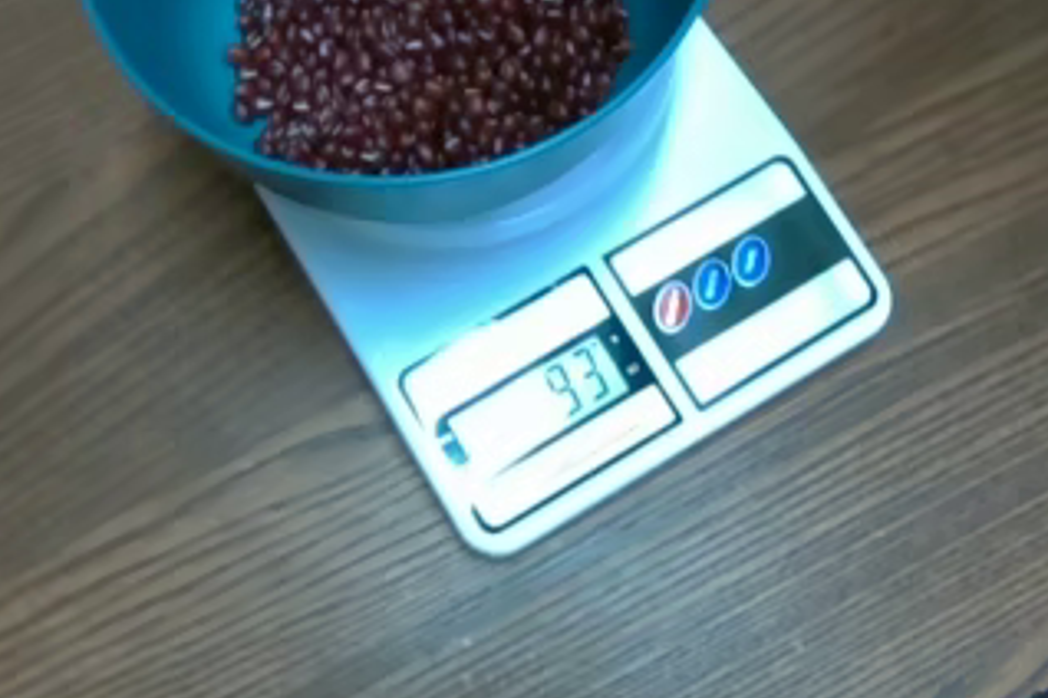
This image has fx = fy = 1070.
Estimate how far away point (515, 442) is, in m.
0.318
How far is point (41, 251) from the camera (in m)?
0.358
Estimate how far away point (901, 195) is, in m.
0.354
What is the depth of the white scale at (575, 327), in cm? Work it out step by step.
Physical size ~ 15.2 cm
Edges: (372, 382), (788, 133)
Size in pixels = sqrt((788 - 372)**2 + (382 - 133)**2) = 485 px
Depth = focal length * physical size / size in pixels = 1070 * 15.2 / 485 = 33.5 cm
